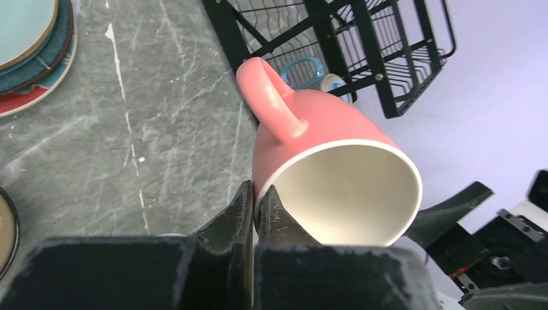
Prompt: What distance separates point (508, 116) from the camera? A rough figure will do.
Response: About 59 cm.

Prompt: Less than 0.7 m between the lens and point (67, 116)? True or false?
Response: True.

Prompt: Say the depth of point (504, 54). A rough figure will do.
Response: About 58 cm.

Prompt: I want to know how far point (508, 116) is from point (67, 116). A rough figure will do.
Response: About 79 cm.

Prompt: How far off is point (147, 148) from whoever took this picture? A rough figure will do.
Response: About 36 cm.

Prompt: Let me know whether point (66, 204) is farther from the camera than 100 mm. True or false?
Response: True.

